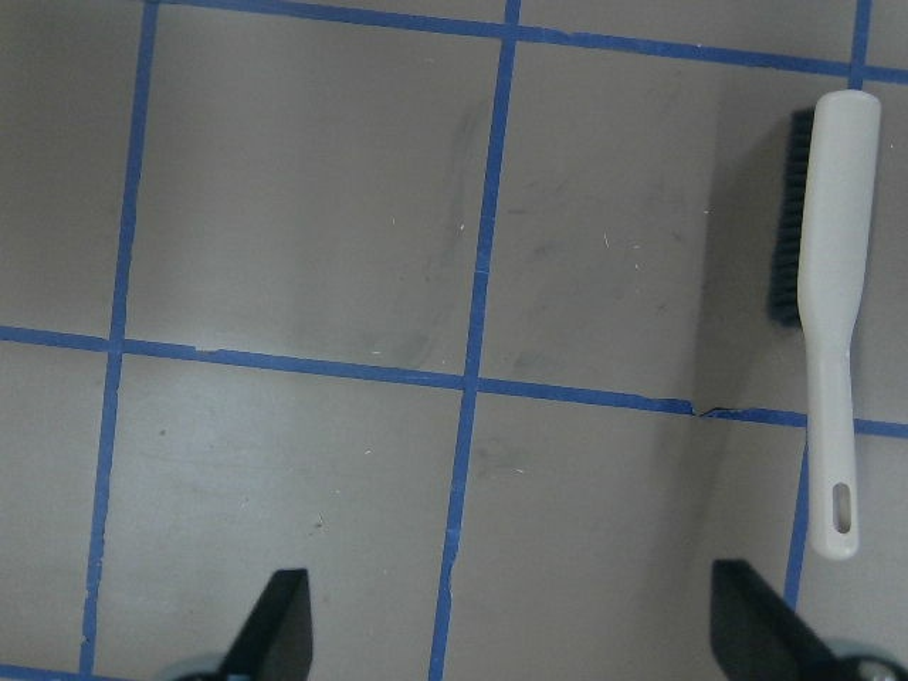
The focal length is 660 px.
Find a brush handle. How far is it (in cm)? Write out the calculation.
Location: (846, 117)
Opposite edges: (820, 553), (844, 91)
Span in the image = sqrt((844 - 820)^2 + (553 - 91)^2) = 463 px
Actual span: about 27.1 cm
Depth = focal length * actual span / span in the image = 660 * 27.1 / 463 = 38.6 cm
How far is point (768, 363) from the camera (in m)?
0.449
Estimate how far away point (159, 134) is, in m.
0.444
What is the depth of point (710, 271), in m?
0.447
